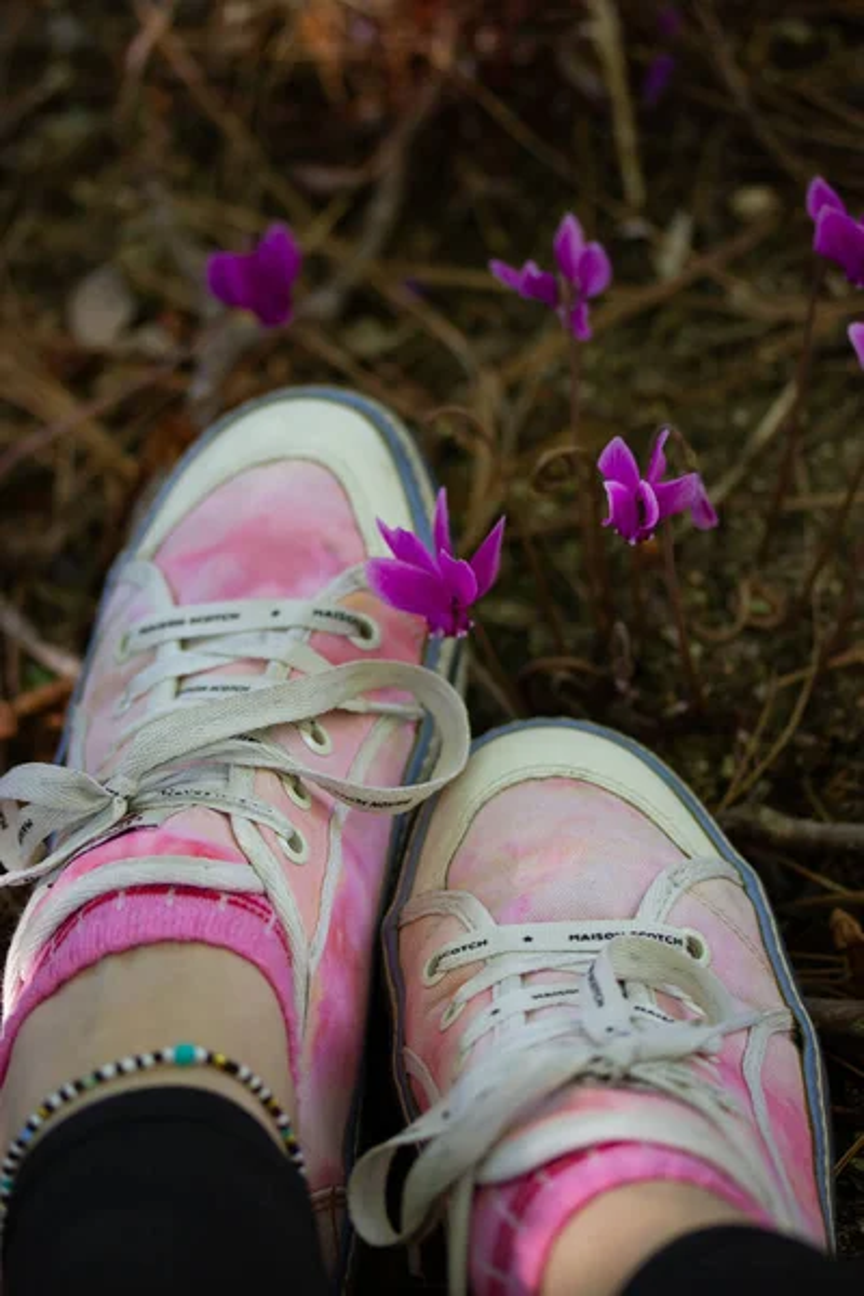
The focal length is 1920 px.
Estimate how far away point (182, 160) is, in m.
0.725
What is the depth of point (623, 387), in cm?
64.0
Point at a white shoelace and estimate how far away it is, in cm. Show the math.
Pixel: (560, 1057)
Opposite edges: (353, 1182), (711, 975)
Size in pixels = √((711 − 353)² + (1182 − 975)²) = 414 px
Actual size ≈ 9.1 cm
Depth = focal length × actual size / size in pixels = 1920 × 9.1 / 414 = 42.2 cm
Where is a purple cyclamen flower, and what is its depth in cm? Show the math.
Pixel: (435, 573)
Opposite edges: (366, 569), (495, 577)
Size in pixels = √((495 − 366)² + (577 − 569)²) = 129 px
Actual size ≈ 3.1 cm
Depth = focal length × actual size / size in pixels = 1920 × 3.1 / 129 = 46.1 cm
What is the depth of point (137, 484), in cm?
62.3
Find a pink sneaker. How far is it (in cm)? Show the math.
Pixel: (588, 1011)
Opposite edges: (536, 1288), (549, 722)
Size in pixels = √((549 − 536)² + (1288 − 722)²) = 566 px
Actual size ≈ 13.2 cm
Depth = focal length × actual size / size in pixels = 1920 × 13.2 / 566 = 44.8 cm
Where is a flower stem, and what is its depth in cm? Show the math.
Pixel: (588, 502)
Opposite edges: (569, 329), (603, 636)
Size in pixels = √((603 − 569)² + (636 − 329)²) = 309 px
Actual size ≈ 8.6 cm
Depth = focal length × actual size / size in pixels = 1920 × 8.6 / 309 = 53.4 cm
